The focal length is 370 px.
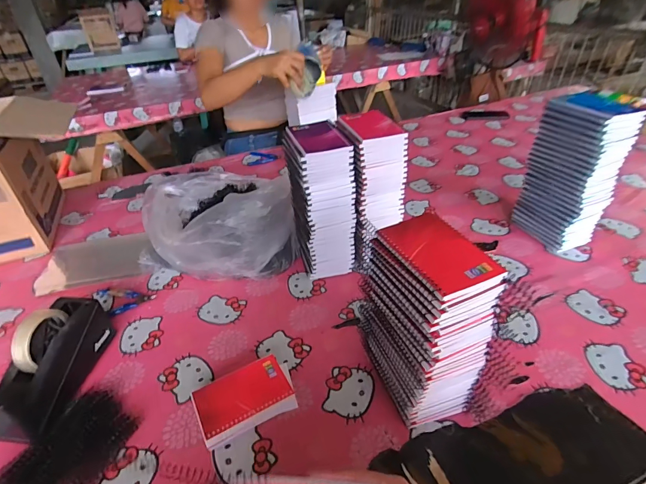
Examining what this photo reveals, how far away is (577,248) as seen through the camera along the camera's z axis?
0.82 metres

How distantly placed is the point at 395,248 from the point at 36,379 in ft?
1.79

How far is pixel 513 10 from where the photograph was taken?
1788 millimetres

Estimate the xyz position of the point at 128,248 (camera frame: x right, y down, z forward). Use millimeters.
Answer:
(-513, 17, 950)

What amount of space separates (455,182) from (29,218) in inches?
44.08

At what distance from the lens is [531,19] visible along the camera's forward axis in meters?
1.98

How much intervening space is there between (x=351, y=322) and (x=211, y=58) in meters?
0.93

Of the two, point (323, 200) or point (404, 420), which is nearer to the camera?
point (404, 420)

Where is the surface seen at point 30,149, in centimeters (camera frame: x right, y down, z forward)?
(-77.6, -24.5, 94.3)

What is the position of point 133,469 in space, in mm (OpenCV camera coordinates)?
(-254, 305, 482)

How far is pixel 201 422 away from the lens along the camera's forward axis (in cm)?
50.5

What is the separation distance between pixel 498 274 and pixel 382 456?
0.940 ft

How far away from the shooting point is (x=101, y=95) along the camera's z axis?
2.22 metres

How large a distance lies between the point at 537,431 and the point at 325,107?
3.224 ft

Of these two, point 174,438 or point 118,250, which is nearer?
point 174,438

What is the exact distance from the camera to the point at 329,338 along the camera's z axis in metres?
0.65

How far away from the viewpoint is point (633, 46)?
176.3cm

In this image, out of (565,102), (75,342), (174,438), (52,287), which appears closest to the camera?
(174,438)

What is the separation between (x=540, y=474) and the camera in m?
0.48

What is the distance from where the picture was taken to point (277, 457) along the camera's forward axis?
1.613 feet

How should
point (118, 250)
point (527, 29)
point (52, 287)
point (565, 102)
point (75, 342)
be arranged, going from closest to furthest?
point (75, 342), point (565, 102), point (52, 287), point (118, 250), point (527, 29)

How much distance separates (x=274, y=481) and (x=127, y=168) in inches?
98.13

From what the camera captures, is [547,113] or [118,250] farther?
[118,250]
